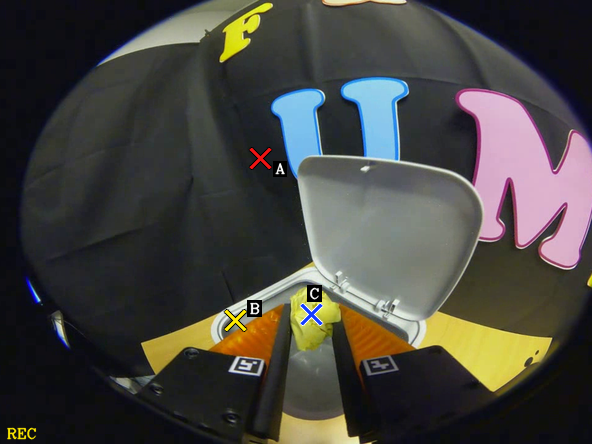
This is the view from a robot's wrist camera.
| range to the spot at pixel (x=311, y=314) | 115mm |
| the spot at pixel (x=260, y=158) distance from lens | 459mm |
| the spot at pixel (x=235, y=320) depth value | 215mm |
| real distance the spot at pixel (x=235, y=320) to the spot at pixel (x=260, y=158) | 402mm |
